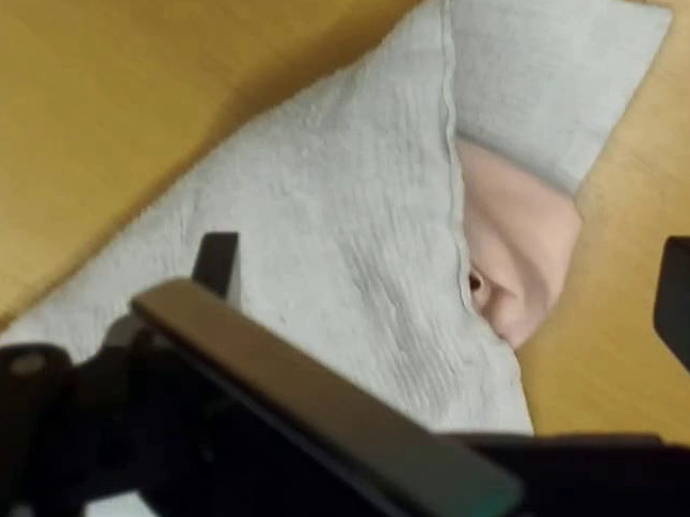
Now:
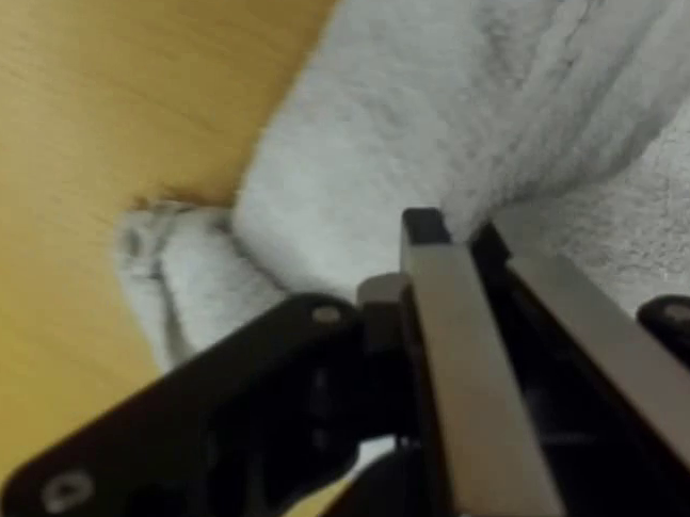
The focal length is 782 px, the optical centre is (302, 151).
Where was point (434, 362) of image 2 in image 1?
on the gripper
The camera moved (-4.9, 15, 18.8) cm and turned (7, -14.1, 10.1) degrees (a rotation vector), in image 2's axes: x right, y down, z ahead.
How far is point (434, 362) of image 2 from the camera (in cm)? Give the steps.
In image 1: it moves with the camera, so can't triangulate
Estimated depth: about 10.0 cm
